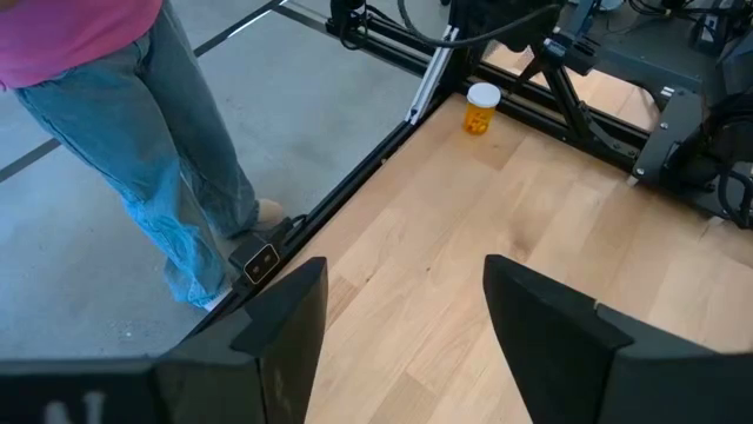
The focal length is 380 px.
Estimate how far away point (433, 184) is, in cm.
54.4
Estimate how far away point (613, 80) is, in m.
0.646
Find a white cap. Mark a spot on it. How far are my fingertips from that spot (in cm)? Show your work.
Where the fingertips would meet: pixel (412, 273), depth ≈ 10.9 cm
White cap: pixel (485, 94), depth ≈ 54.1 cm
Ahead = object depth − fingertip depth = 54.1 − 10.9 = 43.2 cm
Right of the fingertips ≈ 14.6 cm
Down from the fingertips ≈ -18.1 cm
Distance = √(ahead² + right² + down²) = √(43.2² + 14.6² + (-18.1)²) = 49.1 cm
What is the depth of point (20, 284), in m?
1.346
